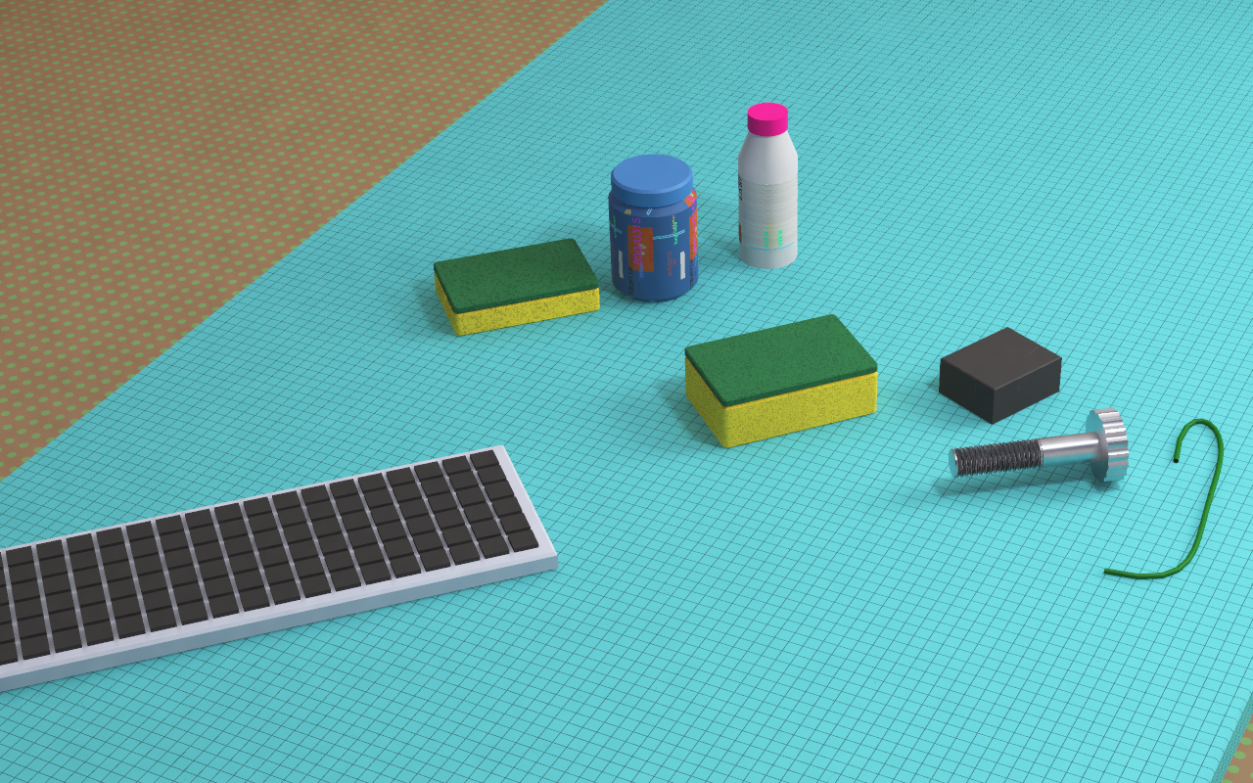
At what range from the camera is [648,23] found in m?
2.163

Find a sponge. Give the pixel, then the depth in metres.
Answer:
[516,287], 1.719 metres

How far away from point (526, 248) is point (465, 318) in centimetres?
9.3

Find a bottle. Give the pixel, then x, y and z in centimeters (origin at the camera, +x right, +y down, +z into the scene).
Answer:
[767, 190], at (10.5, -15.0, 174.2)

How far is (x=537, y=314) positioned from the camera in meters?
1.720

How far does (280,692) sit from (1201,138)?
3.132ft

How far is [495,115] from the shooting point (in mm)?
2013

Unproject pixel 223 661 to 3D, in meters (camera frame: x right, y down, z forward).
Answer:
(-0.243, 0.163, 1.411)

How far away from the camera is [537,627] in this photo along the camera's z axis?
142.7 centimetres

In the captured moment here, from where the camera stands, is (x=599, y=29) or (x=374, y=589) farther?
(x=599, y=29)

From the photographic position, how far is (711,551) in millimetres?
1485

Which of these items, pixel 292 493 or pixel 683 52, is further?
pixel 683 52

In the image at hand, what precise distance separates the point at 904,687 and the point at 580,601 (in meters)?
0.212

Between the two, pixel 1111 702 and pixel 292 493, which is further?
pixel 292 493

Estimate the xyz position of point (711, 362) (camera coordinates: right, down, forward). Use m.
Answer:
(0.058, -0.020, 1.596)

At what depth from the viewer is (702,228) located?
1835mm

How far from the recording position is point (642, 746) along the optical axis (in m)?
1.334

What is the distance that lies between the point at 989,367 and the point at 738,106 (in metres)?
0.496

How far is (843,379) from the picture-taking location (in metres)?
1.582
